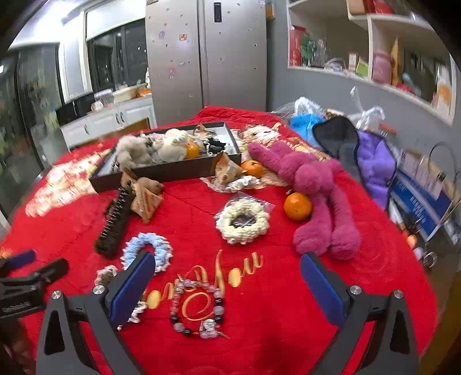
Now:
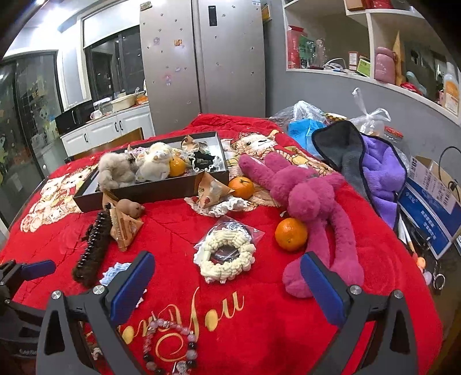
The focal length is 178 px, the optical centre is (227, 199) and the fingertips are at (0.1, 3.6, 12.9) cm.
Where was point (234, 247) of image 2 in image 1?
[250, 216]
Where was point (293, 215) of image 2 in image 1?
[299, 189]
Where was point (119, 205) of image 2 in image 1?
[140, 182]
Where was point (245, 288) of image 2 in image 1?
[262, 249]
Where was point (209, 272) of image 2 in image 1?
[232, 233]
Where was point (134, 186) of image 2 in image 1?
[153, 166]
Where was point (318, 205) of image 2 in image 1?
[320, 181]
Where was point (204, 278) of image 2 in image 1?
[227, 240]
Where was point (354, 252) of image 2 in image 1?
[351, 222]
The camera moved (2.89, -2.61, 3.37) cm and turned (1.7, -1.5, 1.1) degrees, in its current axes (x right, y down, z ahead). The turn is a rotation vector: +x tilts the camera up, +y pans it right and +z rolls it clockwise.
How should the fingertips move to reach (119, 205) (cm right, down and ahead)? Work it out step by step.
Match in image 1: (140, 182)
Lens distortion: too large to triangulate
Depth by eye ≈ 24.0 cm
Right of the camera ≈ -16.8 cm
Down from the camera ≈ 0.9 cm
From the fingertips = (right, down, depth) − fingertips = (-16.8, 0.9, 24.0) − (0.1, 3.6, 12.9) = (-16.9, -2.7, 11.1) cm
Between the fingers? no
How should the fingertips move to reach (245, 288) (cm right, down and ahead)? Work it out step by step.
Match in image 1: (262, 249)
Lens distortion: too large to triangulate
Depth by eye ≈ 16.2 cm
Right of the camera ≈ 1.8 cm
Down from the camera ≈ 9.0 cm
From the fingertips = (right, down, depth) − fingertips = (1.8, 9.0, 16.2) − (0.1, 3.6, 12.9) = (1.7, 5.4, 3.3) cm
Between the fingers? no
